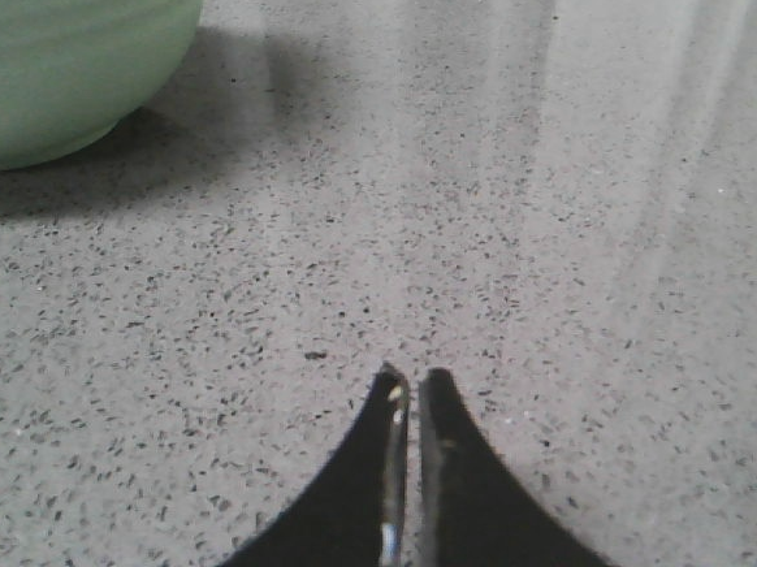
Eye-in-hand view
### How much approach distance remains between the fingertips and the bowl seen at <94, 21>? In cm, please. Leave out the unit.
12

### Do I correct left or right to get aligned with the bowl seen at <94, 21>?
left

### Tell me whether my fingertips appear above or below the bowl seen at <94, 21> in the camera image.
below

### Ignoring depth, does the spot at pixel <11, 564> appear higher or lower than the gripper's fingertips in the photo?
lower

